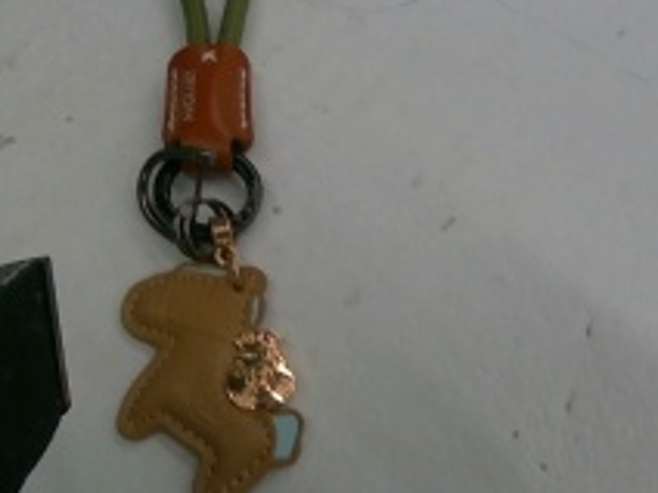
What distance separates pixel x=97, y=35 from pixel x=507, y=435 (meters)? 0.165 meters
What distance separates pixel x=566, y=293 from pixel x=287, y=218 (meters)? 0.071 meters
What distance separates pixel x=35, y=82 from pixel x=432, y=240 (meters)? 0.126 meters
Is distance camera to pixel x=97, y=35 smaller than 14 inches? yes
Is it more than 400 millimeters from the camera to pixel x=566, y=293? no
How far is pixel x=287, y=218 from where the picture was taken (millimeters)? 175 millimeters
